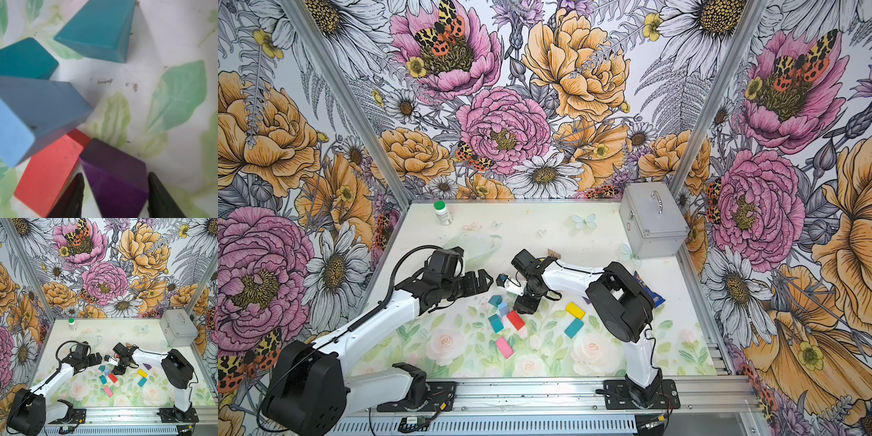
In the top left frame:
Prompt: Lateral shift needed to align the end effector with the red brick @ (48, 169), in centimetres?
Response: 4.7 left

